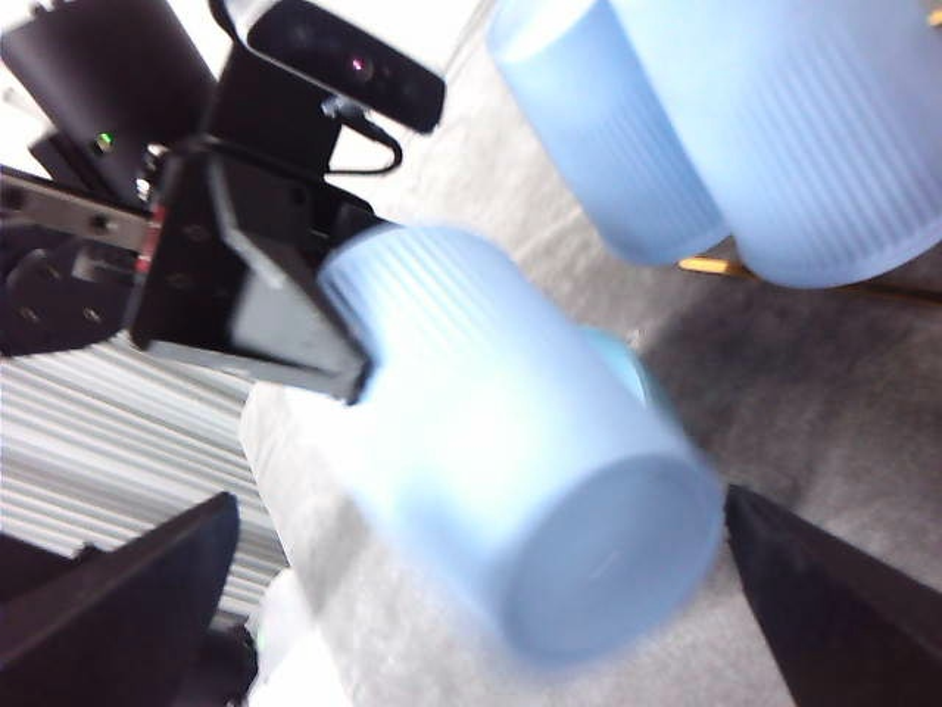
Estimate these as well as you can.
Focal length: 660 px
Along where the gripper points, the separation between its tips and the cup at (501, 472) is 22 mm.
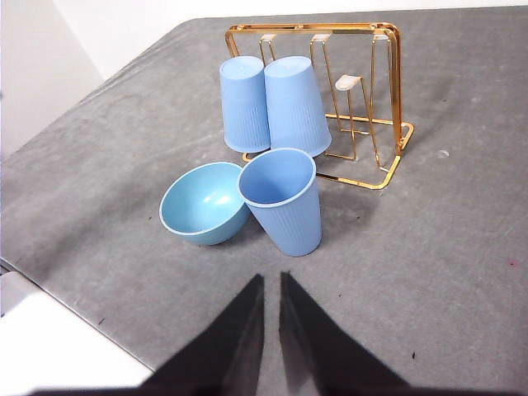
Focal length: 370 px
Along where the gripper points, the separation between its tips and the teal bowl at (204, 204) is 367 mm.
